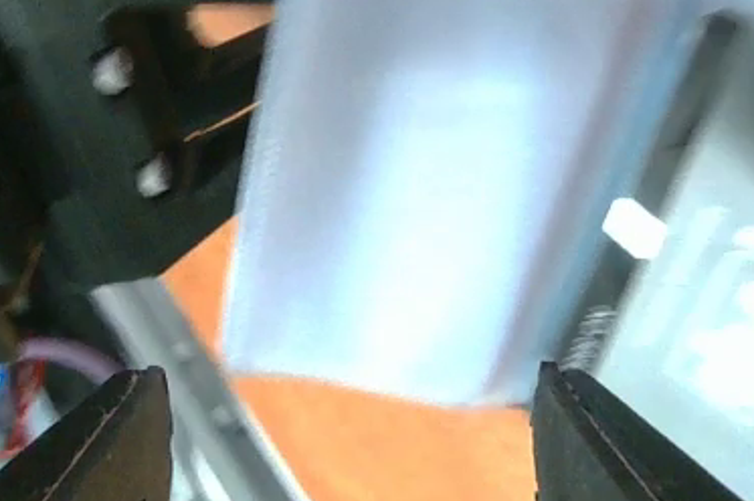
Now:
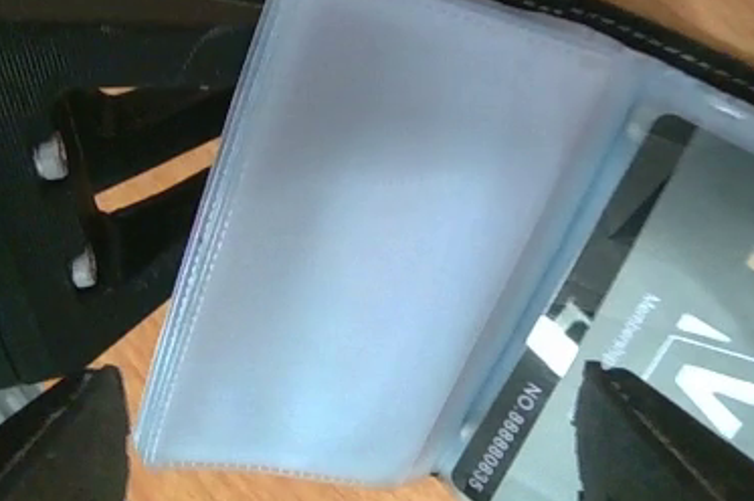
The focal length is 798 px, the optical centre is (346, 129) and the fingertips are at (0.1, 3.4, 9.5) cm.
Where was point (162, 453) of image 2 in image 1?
[244, 364]
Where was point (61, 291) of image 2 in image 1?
[133, 197]
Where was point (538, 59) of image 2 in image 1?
out of view
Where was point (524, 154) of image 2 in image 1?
[567, 60]
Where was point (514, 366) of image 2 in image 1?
[582, 286]
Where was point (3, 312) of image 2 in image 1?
[86, 212]
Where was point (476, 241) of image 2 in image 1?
[526, 153]
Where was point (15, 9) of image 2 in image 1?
out of view
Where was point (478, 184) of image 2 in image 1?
[521, 92]
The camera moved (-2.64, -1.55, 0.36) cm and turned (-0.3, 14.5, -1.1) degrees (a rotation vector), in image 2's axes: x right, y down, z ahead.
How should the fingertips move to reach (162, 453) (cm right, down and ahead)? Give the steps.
Same point in image 1: (244, 364)
Lens distortion: small
Without the rotation = (244, 364) rotated by (0.3, -14.5, 1.1) degrees = (22, 371)
Disparity in x = 22 - 162 = -140 px
Pixels from centre = 22 - 346 = -324 px
Depth = (focal length × move right - pixels from centre × move ahead) / disparity = (798 × (-2.64) - (-324) × 0.36) / (-140) = (-2106.72 - (-116.64)) / (-140) = -1990.08 / (-140) = 14.2 cm
Right of the camera = (x - centre x) × depth / focal length = (162 - 346) × 14.2 / 798 = -3.3 cm
Down from the camera = (y - centre y) × depth / focal length = (453 - 129) × 14.2 / 798 = 5.8 cm
From the fingertips = (right, down, depth) - fingertips = (-3.3, 5.8, 14.2) - (0.1, 3.4, 9.5) = (-3.4, 2.4, 4.7) cm
Between the fingers? no
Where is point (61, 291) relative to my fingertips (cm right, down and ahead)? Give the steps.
Same point in image 1: (133, 197)
Lens distortion: small
Without the rotation = (133, 197) rotated by (0.3, -14.5, 1.1) degrees = (-106, 193)
Disparity in x = -106 - 61 = -167 px
Pixels from centre = -106 - 346 = -452 px
Depth = (focal length × move right - pixels from centre × move ahead) / disparity = (798 × (-2.64) - (-452) × 0.36) / (-167) = (-2106.72 - (-162.72)) / (-167) = -1944 / (-167) = 11.6 cm
Right of the camera = (x - centre x) × depth / focal length = (61 - 346) × 11.6 / 798 = -4.1 cm
Down from the camera = (y - centre y) × depth / focal length = (291 - 129) × 11.6 / 798 = 2.4 cm
From the fingertips = (right, down, depth) - fingertips = (-4.1, 2.4, 11.6) - (0.1, 3.4, 9.5) = (-4.2, -1.0, 2.1) cm
Between the fingers? no
